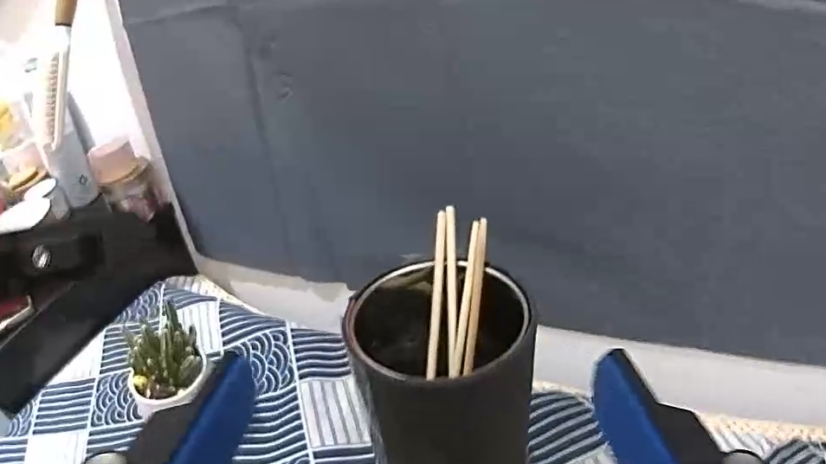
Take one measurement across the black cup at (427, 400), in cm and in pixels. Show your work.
True size ~ 9.1 cm
Edge pixels: (369, 414), (532, 376)
Size in the image = sqrt((532 - 369)**2 + (414 - 376)**2) = 167 px
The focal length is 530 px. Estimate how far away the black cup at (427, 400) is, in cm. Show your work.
Depth = focal length * true size / size in the image = 530 * 9.1 / 167 = 28.9 cm
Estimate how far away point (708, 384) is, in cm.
40.5
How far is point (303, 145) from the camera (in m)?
0.484
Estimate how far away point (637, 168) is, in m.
0.360
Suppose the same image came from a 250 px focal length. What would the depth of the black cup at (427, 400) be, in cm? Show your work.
Depth = focal length * true size / size in the image = 250 * 9.1 / 167 = 13.6 cm
